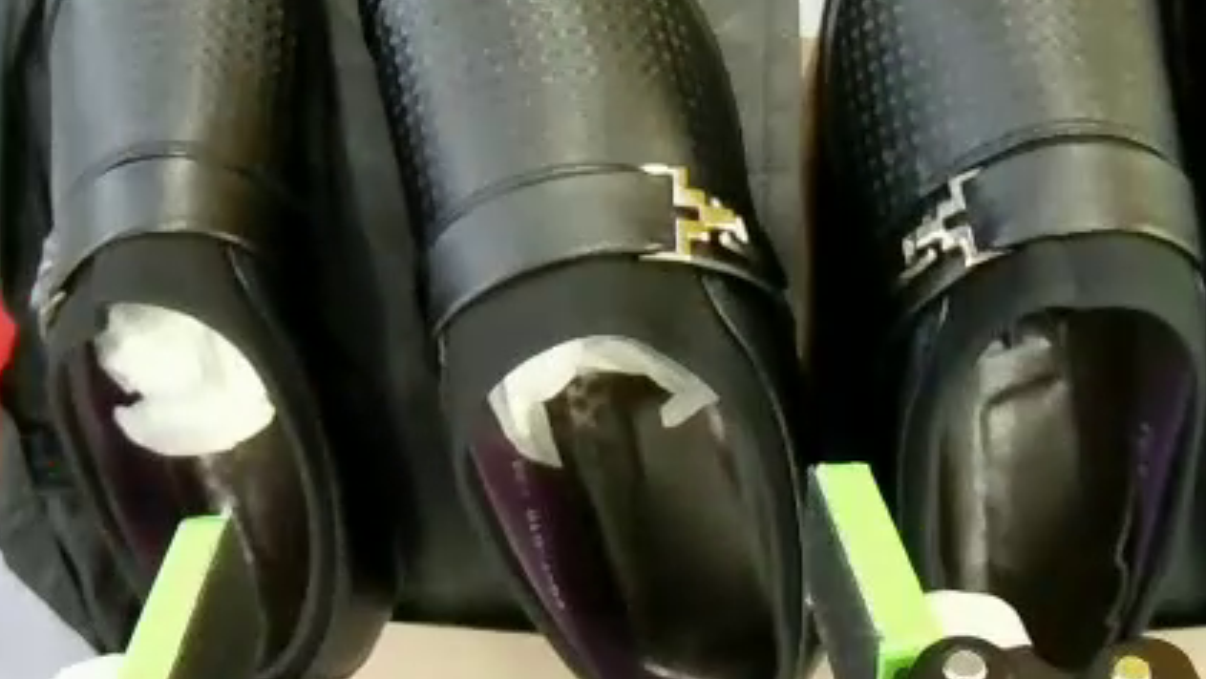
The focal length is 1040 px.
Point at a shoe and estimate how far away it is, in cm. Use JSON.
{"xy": [605, 302], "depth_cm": 20.6}
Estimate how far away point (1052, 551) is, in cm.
23.4
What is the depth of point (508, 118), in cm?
22.3
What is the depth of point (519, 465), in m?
0.211
